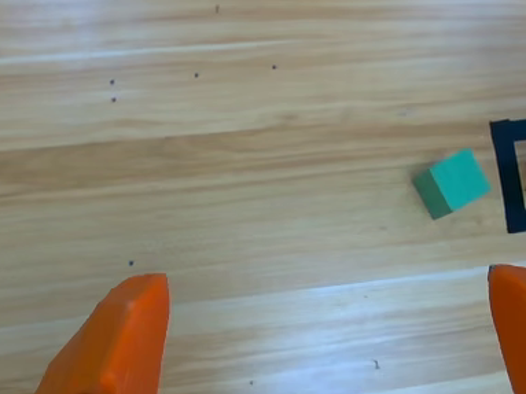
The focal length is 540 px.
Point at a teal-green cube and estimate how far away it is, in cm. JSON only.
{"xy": [455, 183], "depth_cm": 43.3}
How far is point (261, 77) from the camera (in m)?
0.463
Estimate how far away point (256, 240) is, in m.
0.448
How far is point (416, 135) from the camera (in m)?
0.476
